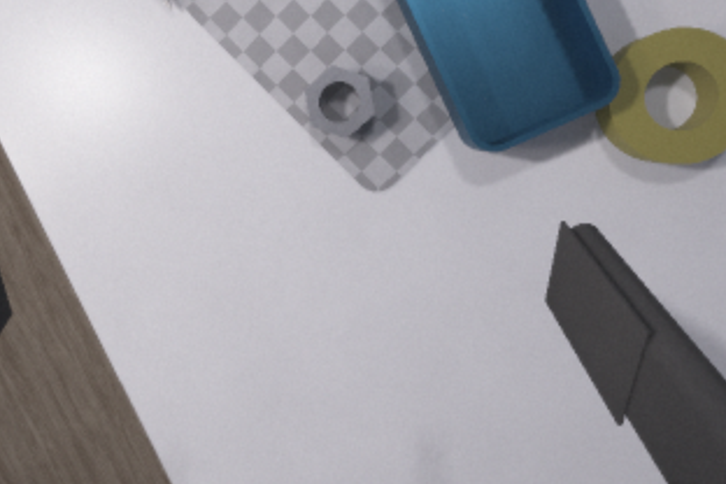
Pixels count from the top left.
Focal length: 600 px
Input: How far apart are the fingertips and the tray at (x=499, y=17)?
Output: ~23.4cm
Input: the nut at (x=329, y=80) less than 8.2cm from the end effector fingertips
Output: no
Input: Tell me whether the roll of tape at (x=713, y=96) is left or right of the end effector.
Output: right
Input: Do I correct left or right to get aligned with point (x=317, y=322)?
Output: right
